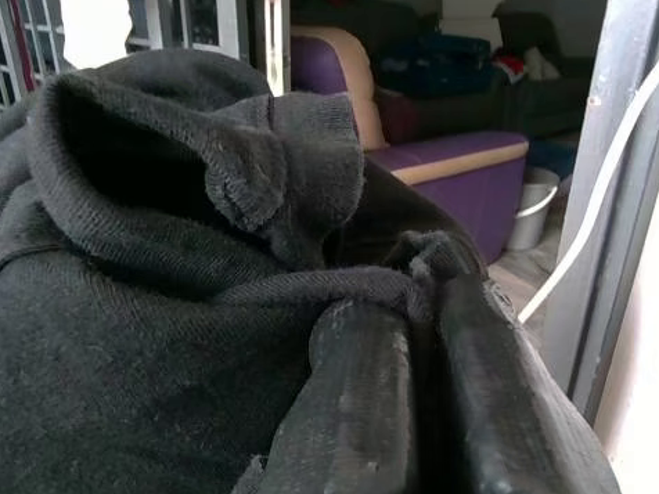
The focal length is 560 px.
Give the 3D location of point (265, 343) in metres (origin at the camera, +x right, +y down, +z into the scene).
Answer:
(-0.010, 0.015, 0.087)

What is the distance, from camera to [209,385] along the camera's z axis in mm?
87

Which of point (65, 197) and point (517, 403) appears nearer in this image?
point (517, 403)

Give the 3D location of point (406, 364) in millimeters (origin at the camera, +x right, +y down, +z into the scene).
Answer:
(10, 15, 69)

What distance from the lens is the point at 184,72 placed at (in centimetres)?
13.1

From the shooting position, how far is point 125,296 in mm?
84

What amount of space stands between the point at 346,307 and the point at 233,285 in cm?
1.9

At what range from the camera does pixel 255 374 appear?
0.293 ft

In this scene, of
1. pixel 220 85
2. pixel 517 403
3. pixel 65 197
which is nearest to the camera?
pixel 517 403

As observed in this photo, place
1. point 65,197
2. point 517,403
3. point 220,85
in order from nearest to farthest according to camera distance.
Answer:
point 517,403
point 65,197
point 220,85

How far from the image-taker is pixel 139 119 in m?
0.081

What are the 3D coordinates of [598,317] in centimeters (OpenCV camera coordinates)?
(27.2, 7.1, 54.7)

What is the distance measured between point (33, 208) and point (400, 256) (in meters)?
0.060

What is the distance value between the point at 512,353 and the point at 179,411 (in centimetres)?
5.2

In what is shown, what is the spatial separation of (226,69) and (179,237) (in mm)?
62

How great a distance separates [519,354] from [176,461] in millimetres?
59

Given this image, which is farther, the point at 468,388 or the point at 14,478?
the point at 14,478

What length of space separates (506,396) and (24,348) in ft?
0.241

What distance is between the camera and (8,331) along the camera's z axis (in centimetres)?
9.1

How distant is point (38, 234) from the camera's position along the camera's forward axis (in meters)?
0.090

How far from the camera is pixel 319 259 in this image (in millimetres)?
93

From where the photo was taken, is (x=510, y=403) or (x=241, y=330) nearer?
(x=510, y=403)

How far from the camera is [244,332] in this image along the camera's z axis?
86 mm
